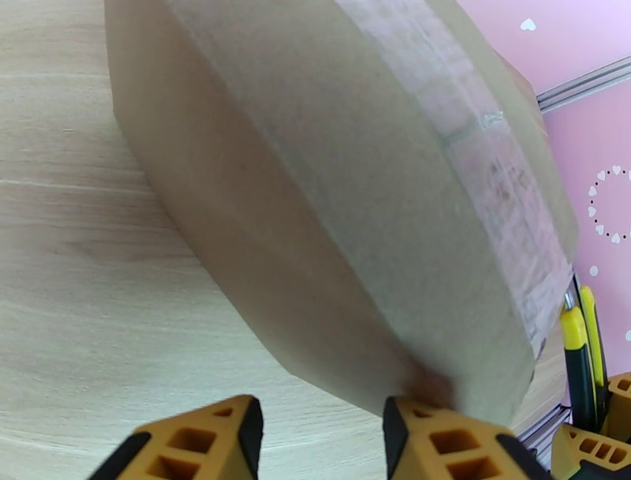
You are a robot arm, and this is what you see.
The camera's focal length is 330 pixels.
What is the depth gap between the gripper fingertips and the knife at (580,348), along the approach direction only, in centimeters? Answer in a sentence.
=> Measured along the approach axis, the fingertips are short of the knife at (580,348) by 2 cm.
which way to nudge the arm for the knife at (580,348), left or right
Answer in a sentence.
=> In this image, the knife at (580,348) sits on the gripper's right.
